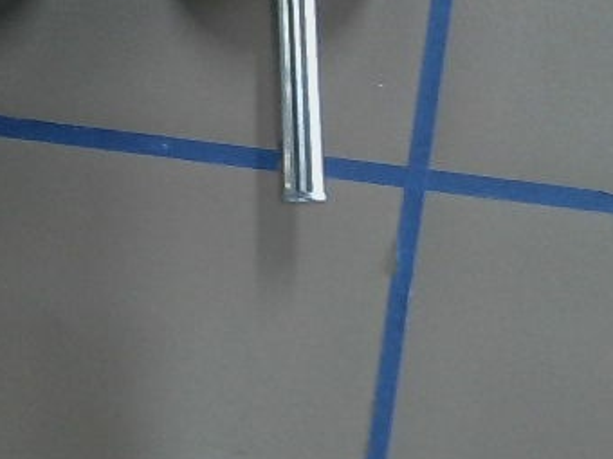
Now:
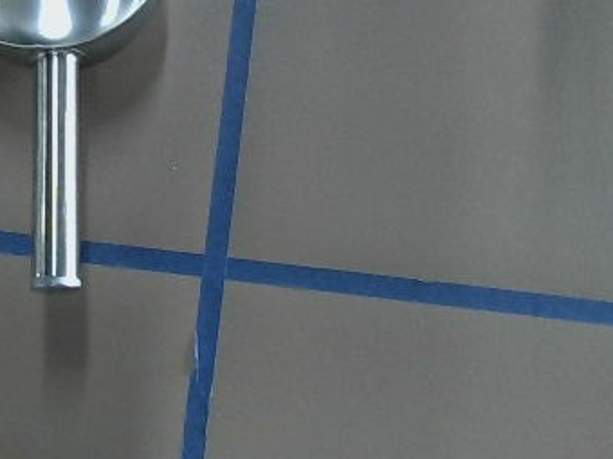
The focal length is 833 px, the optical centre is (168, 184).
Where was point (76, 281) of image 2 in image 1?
[322, 196]
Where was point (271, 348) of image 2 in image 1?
[467, 253]
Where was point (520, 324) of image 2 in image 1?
out of view
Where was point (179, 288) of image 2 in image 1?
[382, 197]
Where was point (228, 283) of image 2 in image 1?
[428, 193]
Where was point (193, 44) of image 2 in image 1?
out of view
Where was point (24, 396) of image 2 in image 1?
[240, 294]
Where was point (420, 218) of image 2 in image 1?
[610, 136]
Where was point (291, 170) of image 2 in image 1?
[490, 88]
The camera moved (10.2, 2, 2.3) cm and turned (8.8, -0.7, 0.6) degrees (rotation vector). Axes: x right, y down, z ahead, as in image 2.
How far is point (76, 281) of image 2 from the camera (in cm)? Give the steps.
In image 1: (322, 196)
Lens distortion: small
With the camera's turn undone = (322, 196) rotated by (-8.8, 0.7, -0.6) degrees = (336, 324)
Disparity in x = 336 - 76 = 260 px
Pixels from centre = 336 - 168 = 168 px
Depth = (focal length * move right - pixels from centre * move ahead) / disparity = (833 * 10.2 - 168 * 2.3) / 260 = (8496.6 - 386.4) / 260 = 8110.2 / 260 = 31.2 cm
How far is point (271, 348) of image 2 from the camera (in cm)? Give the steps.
In image 1: (467, 253)
Lens distortion: small
With the camera's turn undone = (467, 253) rotated by (-8.8, 0.7, -0.6) degrees = (488, 382)
Disparity in x = 488 - 271 = 217 px
Pixels from centre = 488 - 168 = 320 px
Depth = (focal length * move right - pixels from centre * move ahead) / disparity = (833 * 10.2 - 320 * 2.3) / 217 = (8496.6 - 736) / 217 = 7760.6 / 217 = 35.8 cm
